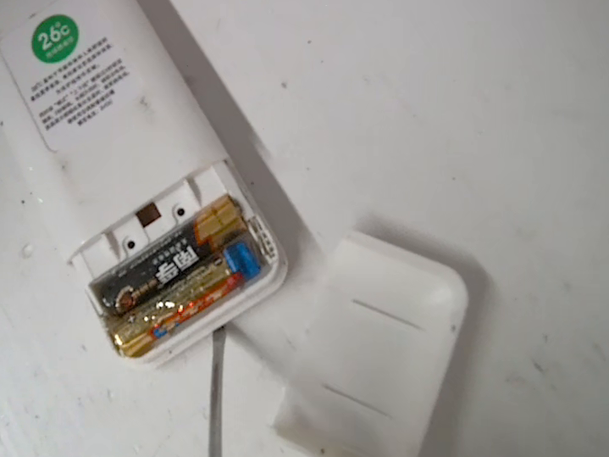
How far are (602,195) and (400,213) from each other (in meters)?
0.05

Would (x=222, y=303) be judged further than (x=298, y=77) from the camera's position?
No

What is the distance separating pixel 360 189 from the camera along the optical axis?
0.551 feet

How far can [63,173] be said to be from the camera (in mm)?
152

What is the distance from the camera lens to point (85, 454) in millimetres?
152

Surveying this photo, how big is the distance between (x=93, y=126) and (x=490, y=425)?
0.13 metres

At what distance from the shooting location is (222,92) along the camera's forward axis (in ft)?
0.57

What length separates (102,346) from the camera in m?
0.16

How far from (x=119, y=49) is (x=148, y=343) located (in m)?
0.08

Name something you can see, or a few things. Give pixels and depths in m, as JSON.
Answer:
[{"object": "loose white cover", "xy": [375, 357], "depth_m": 0.155}, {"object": "white remote control", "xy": [102, 103], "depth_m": 0.155}]

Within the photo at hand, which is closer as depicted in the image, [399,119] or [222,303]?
[222,303]

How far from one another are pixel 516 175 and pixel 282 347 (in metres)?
0.08

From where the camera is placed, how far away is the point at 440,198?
0.17m

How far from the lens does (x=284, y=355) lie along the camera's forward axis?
0.16 m

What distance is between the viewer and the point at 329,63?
17.6 centimetres

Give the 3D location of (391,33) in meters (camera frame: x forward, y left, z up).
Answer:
(0.178, -0.024, 0.054)

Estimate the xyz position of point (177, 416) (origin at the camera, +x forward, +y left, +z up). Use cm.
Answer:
(15.5, 3.6, -4.9)
